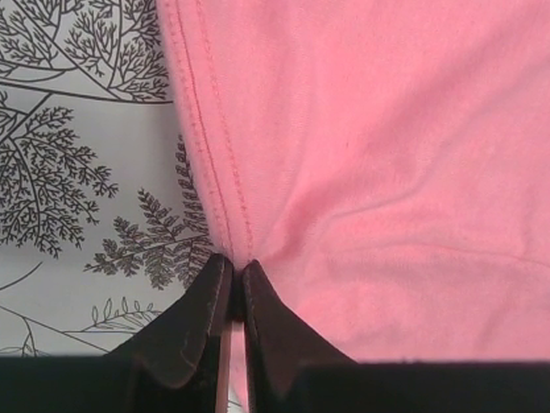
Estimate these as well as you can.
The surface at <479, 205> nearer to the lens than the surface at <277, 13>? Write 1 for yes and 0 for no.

0

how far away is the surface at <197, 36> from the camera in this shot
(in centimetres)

13.3 cm.

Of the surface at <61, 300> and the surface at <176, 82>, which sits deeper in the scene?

The surface at <61, 300>.

